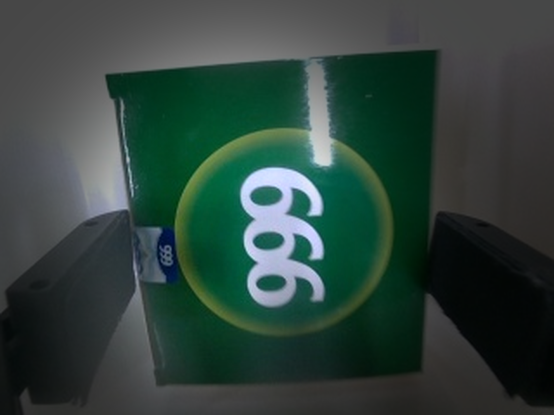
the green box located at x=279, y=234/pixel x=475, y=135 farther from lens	Pixel x=475, y=135
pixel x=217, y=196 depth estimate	8 centimeters
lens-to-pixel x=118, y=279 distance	8 centimeters
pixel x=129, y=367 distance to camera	20 centimeters
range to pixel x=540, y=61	17 centimeters
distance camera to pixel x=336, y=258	10 centimeters
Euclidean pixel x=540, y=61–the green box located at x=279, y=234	16 centimeters
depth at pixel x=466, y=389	20 centimeters
